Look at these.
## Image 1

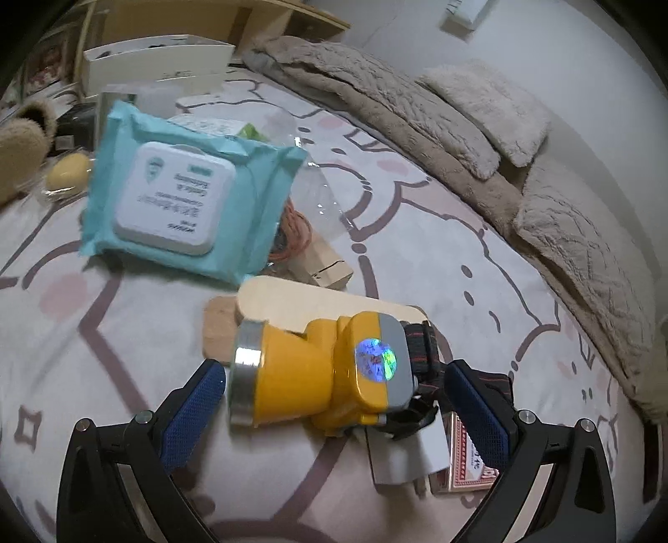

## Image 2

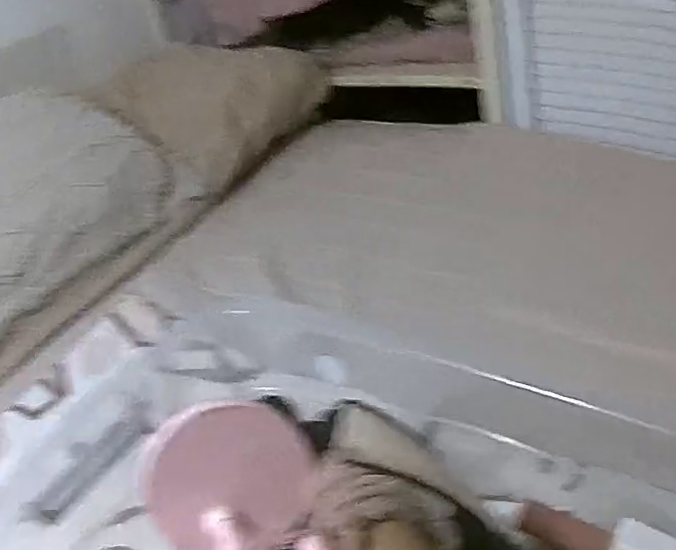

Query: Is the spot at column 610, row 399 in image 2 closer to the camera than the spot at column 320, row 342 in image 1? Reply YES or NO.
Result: NO
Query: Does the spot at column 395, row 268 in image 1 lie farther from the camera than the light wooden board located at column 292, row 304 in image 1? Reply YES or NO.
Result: YES
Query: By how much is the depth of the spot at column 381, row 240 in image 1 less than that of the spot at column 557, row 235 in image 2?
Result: 45.2 cm
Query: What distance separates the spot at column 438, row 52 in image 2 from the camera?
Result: 106.2 cm
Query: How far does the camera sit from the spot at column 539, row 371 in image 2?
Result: 53.4 cm
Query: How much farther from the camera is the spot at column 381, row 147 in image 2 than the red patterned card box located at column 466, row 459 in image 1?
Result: 88.1 cm
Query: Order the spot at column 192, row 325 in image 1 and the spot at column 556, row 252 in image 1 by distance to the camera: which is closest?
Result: the spot at column 192, row 325 in image 1
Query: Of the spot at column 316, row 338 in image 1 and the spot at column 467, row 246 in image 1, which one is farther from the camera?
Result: the spot at column 467, row 246 in image 1
